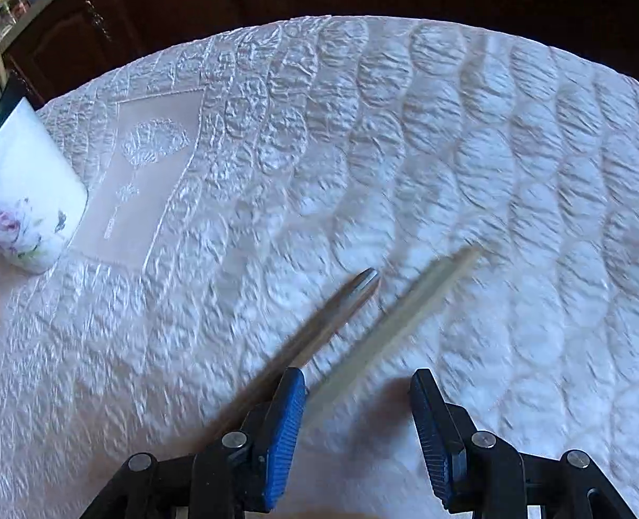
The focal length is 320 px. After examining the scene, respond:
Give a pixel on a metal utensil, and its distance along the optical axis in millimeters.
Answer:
(337, 313), 138 millimeters

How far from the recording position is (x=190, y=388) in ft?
0.44

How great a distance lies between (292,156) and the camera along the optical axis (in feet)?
0.58

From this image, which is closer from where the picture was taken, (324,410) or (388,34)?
(324,410)

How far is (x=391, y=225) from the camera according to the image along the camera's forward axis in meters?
0.15

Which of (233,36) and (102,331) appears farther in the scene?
(233,36)

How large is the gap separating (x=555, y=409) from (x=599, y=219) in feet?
0.33

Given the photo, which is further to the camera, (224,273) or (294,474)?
(224,273)

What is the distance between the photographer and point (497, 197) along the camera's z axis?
141 mm

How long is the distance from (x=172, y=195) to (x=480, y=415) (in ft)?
0.67

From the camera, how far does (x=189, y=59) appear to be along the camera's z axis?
0.639 ft

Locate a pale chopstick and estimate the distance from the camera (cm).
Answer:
(401, 327), 12.9 cm

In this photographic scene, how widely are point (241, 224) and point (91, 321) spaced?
0.11 m

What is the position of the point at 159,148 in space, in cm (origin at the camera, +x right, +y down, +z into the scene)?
(-11.9, -8.4, 20.9)

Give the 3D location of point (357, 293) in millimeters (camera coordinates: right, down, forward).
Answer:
(17, 15, 140)

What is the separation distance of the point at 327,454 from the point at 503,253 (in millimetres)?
117

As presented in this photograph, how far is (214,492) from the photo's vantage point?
0.05m

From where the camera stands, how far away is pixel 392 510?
93 mm

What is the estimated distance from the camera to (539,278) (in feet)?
0.41
